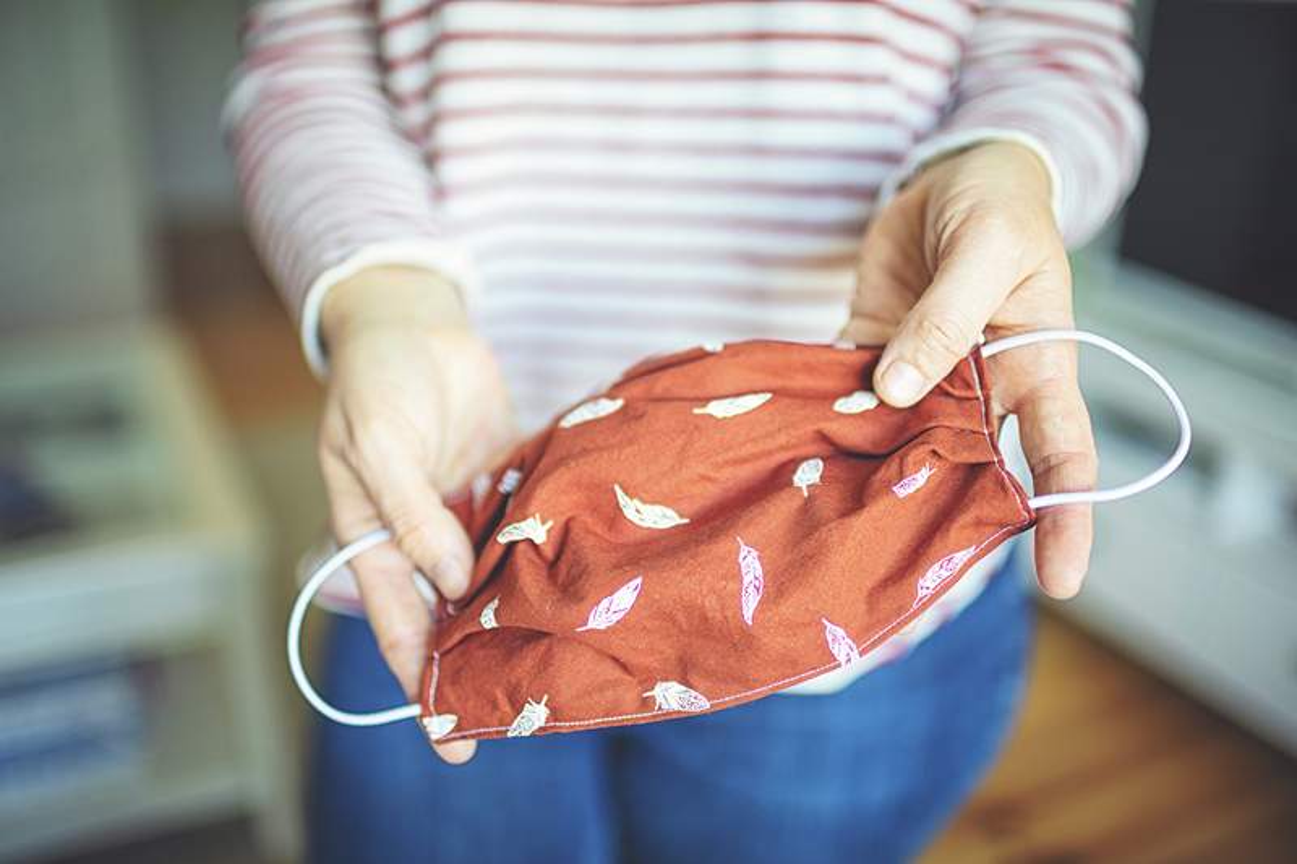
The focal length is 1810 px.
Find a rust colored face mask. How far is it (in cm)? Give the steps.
Location: (717, 538)
Opposite edges: (302, 688), (1158, 376)
Apparent size = √((1158 − 302)² + (688 − 376)²) = 911 px
Actual size ≈ 28.0 cm
Distance from the camera = focal length × actual size / apparent size = 1810 × 28.0 / 911 = 55.6 cm
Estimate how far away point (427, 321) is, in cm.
62.3
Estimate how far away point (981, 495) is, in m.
0.533
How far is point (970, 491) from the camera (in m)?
0.537
